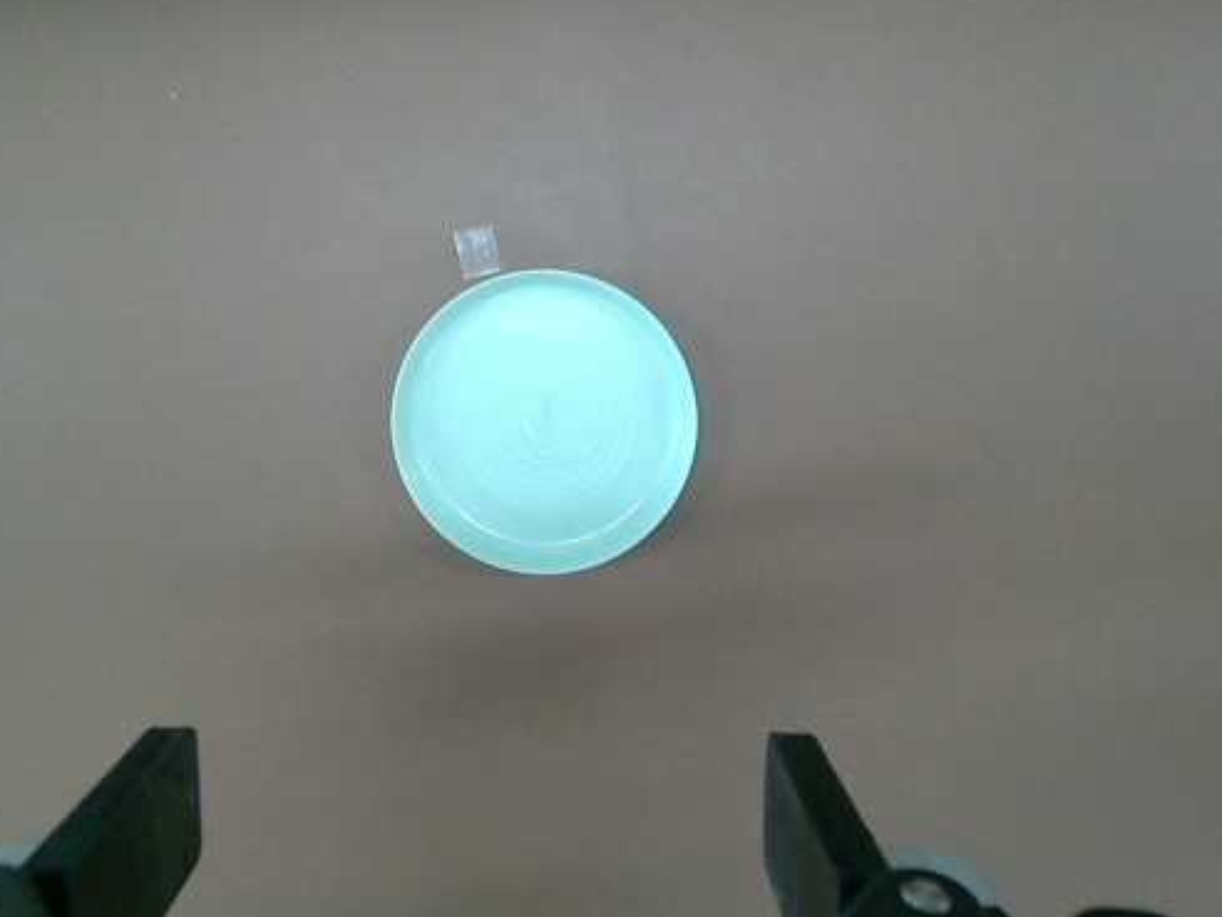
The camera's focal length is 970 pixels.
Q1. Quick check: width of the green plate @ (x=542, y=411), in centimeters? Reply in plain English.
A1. The real-world width of the green plate @ (x=542, y=411) is close to 18.5 centimeters.

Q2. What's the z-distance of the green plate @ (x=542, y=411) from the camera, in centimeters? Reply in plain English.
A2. Seen from the camera, the green plate @ (x=542, y=411) lies at a depth of 59.4 centimeters.

